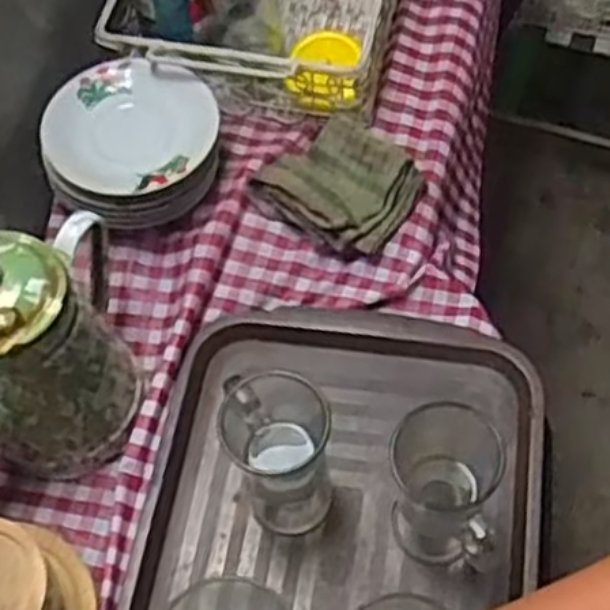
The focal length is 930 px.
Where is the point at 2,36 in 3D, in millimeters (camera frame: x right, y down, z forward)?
(-243, -216, 773)

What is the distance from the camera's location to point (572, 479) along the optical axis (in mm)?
1543

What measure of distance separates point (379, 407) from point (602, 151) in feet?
3.911

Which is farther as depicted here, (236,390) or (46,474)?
(46,474)

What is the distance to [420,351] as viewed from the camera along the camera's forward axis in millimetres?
808

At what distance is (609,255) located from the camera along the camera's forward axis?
1.782m

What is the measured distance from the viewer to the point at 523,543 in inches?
27.91

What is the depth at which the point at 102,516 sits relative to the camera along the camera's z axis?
0.757m

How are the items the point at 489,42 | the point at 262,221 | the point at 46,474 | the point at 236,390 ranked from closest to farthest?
the point at 236,390, the point at 46,474, the point at 262,221, the point at 489,42

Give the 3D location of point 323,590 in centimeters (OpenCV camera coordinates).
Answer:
(1.4, 22.0, 71.8)

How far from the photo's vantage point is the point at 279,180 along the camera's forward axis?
2.734 ft

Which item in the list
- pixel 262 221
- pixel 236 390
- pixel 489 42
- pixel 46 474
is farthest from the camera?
pixel 489 42

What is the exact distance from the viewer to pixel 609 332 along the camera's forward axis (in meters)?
1.692

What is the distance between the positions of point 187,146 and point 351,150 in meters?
0.150

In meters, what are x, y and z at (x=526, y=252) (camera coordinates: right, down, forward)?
(0.426, -0.101, 1.774)

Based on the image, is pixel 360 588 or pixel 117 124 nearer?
pixel 360 588

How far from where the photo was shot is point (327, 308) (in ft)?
2.714

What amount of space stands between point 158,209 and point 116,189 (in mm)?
52

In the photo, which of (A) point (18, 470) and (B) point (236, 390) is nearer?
(B) point (236, 390)

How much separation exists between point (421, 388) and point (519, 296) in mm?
997

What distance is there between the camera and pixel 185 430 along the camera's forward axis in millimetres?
779

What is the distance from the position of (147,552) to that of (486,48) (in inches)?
25.13

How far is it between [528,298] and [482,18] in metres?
0.827
